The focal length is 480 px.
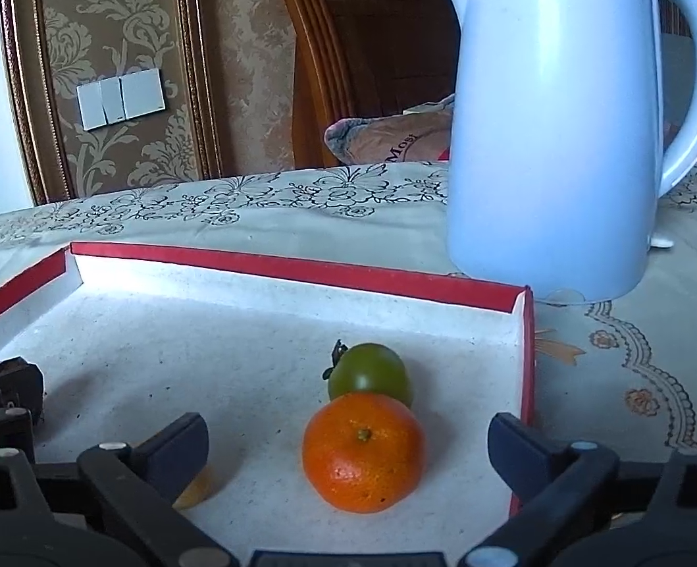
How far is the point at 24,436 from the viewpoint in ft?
0.431

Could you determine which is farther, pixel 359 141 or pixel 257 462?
pixel 359 141

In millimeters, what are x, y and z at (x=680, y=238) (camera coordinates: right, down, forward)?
(287, -42, 353)

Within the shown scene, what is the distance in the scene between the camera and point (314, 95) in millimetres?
1091

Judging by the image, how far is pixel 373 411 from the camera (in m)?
0.161

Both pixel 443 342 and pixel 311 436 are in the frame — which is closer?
pixel 311 436

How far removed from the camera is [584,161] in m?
0.255

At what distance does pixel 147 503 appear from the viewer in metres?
0.068

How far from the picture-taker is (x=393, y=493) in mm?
152

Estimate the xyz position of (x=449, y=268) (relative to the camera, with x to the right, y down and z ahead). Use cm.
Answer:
(7.0, -1.1, 33.5)

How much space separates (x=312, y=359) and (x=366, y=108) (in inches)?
40.65

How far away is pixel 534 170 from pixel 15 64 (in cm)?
86.5

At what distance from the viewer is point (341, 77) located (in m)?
1.095

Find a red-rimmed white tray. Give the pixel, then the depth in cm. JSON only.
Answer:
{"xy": [297, 270], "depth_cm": 27.1}

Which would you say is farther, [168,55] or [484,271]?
[168,55]

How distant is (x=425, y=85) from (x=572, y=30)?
45.61 inches

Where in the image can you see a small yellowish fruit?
(195, 489)

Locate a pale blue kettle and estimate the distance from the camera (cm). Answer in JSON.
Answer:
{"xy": [559, 112], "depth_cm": 24.9}

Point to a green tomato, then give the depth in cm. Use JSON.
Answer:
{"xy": [370, 373], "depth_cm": 18.7}

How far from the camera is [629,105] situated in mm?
241

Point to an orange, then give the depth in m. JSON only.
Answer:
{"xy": [362, 453], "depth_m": 0.151}

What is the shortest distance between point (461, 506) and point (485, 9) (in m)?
0.261
